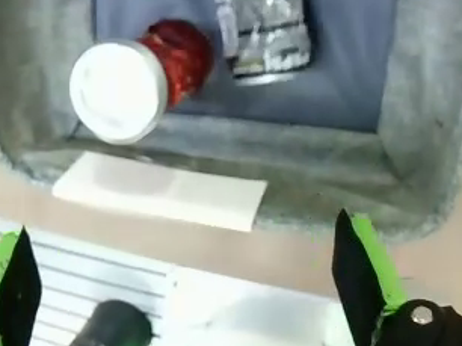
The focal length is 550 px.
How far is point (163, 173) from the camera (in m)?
0.352
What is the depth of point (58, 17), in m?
0.379
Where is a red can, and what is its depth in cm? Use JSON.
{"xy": [124, 83], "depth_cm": 26.1}
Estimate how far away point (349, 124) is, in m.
0.358
